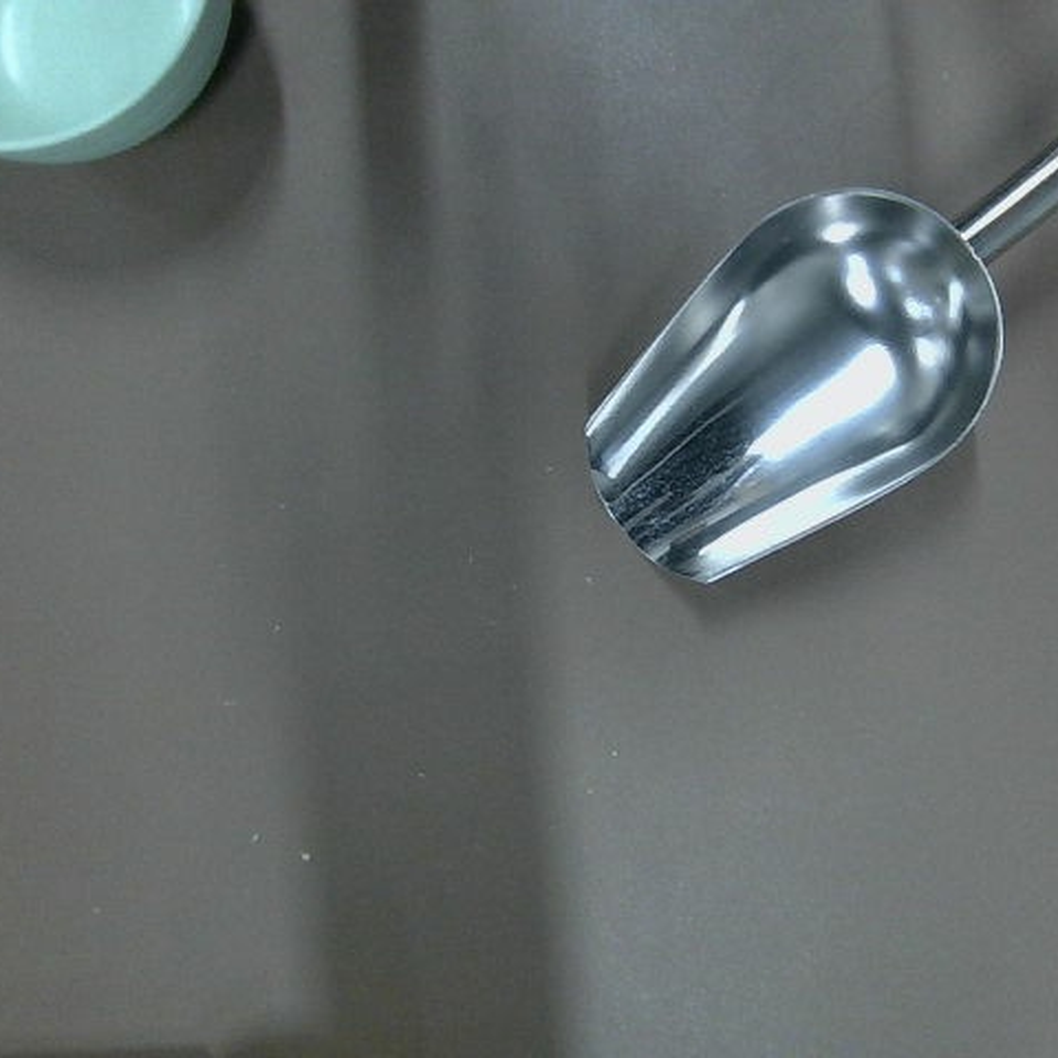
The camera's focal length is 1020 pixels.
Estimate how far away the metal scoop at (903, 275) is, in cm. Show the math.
Physical span: about 8.1 cm
Endpoints: (822, 194), (997, 369)
Span in pixels = sqrt((997 - 822)^2 + (369 - 194)^2) = 247 px
Depth = focal length * physical span / span in pixels = 1020 * 8.1 / 247 = 33.4 cm
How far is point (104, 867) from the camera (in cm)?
37.3
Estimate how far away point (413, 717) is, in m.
0.372
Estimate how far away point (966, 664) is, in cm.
36.7
